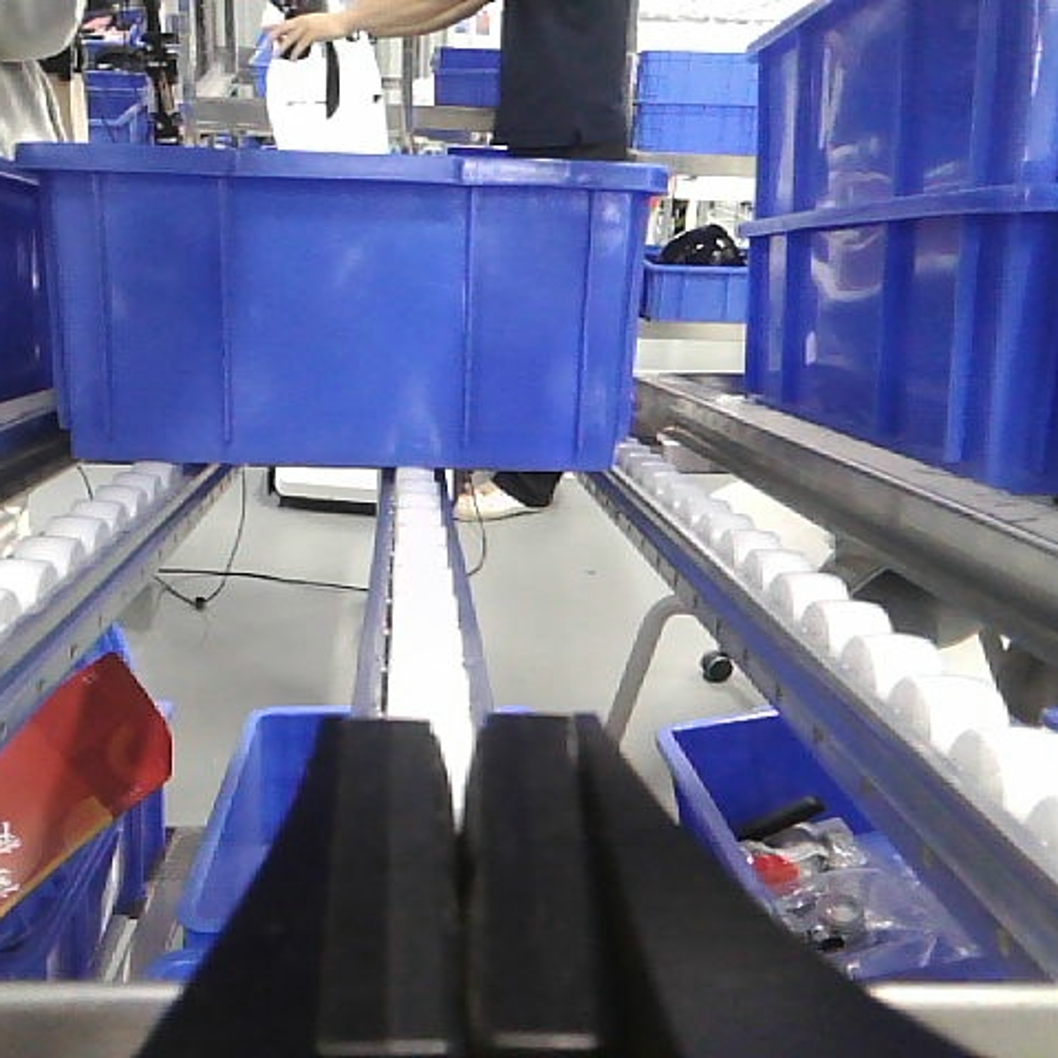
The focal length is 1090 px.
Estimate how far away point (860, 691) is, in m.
0.353
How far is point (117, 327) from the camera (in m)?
0.619
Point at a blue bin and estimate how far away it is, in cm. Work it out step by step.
Location: (435, 309)
Endpoints: (54, 302), (636, 317)
Span in the image = sqrt((636 - 54)^2 + (317 - 302)^2) = 582 px
Physical span ≈ 33.3 cm
Distance = focal length * physical span / span in the image = 1090 * 33.3 / 582 = 62.4 cm
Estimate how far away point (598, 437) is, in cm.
67.2
